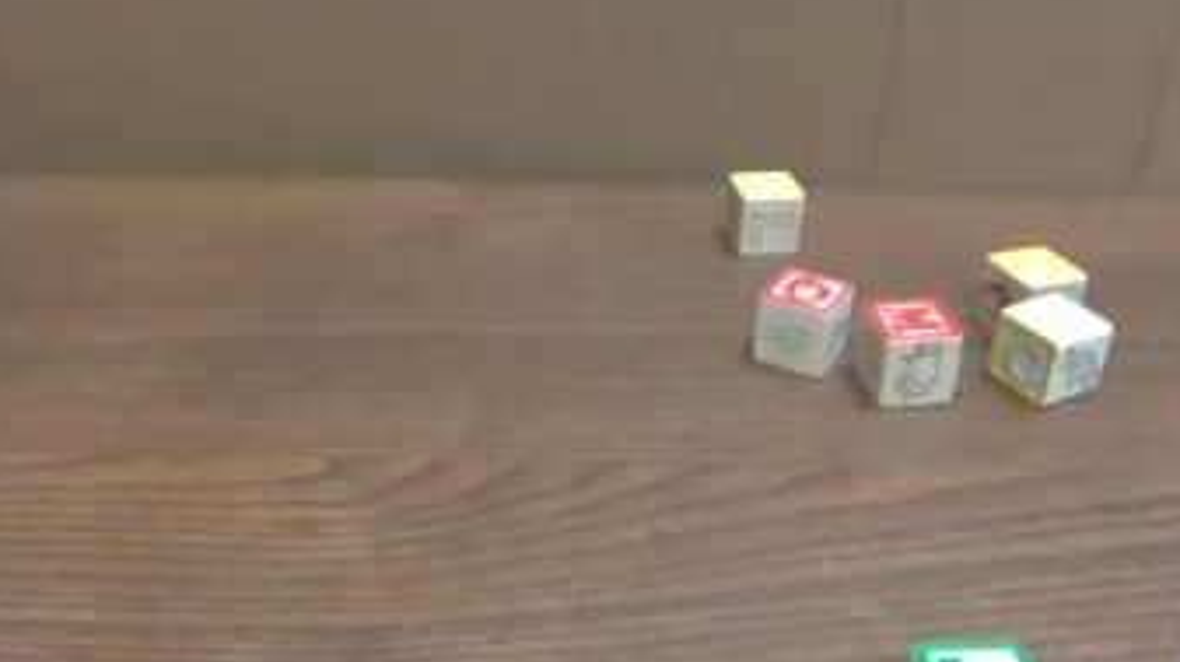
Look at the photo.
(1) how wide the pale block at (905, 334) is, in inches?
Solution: 1.5 in
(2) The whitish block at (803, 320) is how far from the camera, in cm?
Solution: 44.5 cm
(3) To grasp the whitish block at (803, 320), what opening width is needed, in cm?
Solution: 3.5 cm
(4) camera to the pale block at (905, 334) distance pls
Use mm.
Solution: 422 mm
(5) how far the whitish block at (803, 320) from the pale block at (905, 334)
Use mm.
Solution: 40 mm
